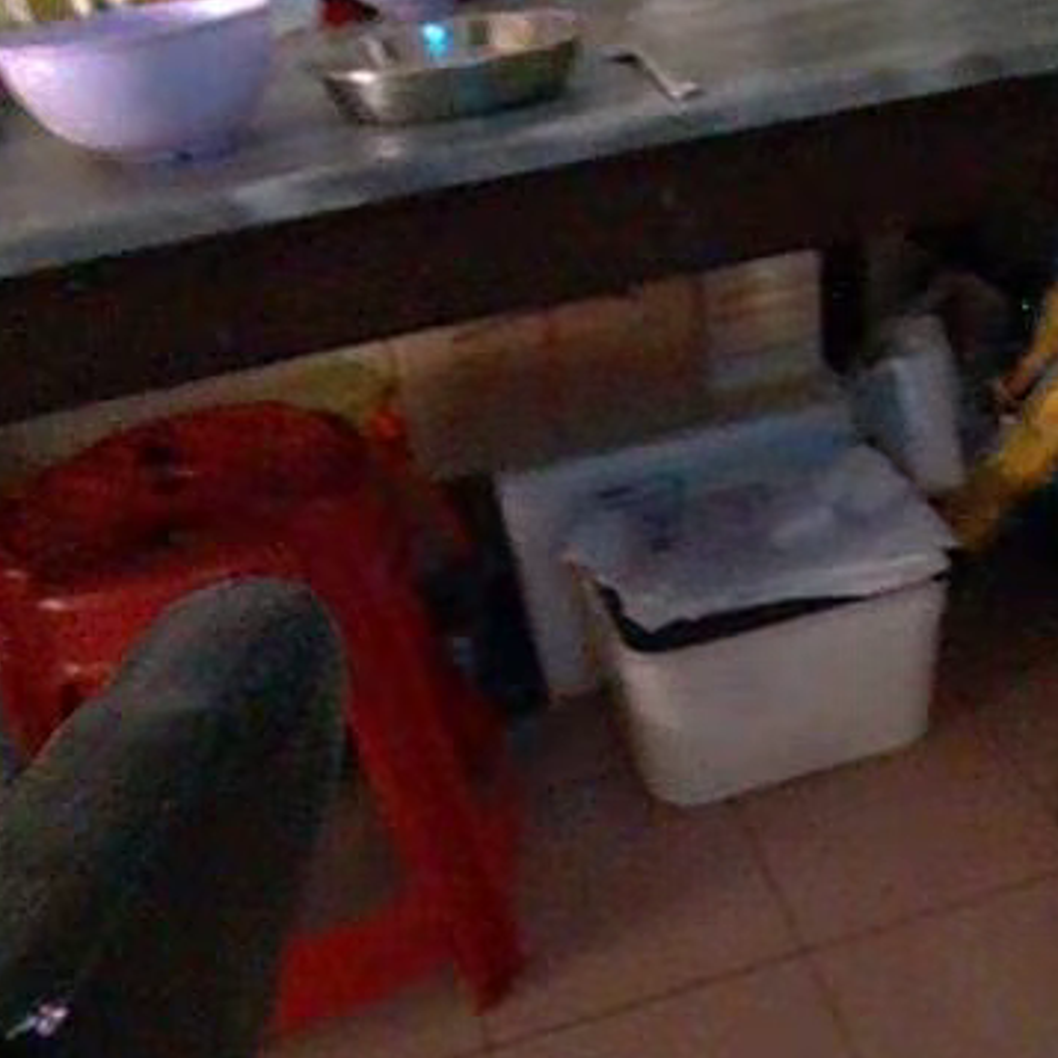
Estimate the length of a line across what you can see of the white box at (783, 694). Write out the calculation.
Real span ≈ 30.1 cm
Opposite edges: (621, 700), (932, 689)
Span in the image = √((932 - 621)² + (700 - 689)²) = 311 px
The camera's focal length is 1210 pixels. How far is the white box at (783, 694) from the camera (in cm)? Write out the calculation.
Depth = focal length × real span / span in the image = 1210 × 30.1 / 311 = 117.1 cm
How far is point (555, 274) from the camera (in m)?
0.644
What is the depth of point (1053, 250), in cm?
109.9
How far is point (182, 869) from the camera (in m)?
0.068
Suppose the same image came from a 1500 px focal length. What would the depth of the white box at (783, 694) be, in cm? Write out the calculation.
Depth = focal length × real span / span in the image = 1500 × 30.1 / 311 = 145.2 cm
